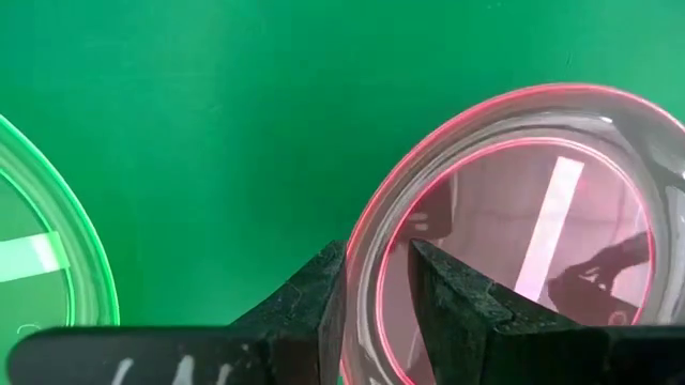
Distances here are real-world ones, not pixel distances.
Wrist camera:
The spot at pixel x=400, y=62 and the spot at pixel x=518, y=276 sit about 100 mm from each other.
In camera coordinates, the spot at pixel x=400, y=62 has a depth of 120 mm.
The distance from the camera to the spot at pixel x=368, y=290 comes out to 132 mm.
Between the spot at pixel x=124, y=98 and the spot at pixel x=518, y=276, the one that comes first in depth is the spot at pixel x=124, y=98.
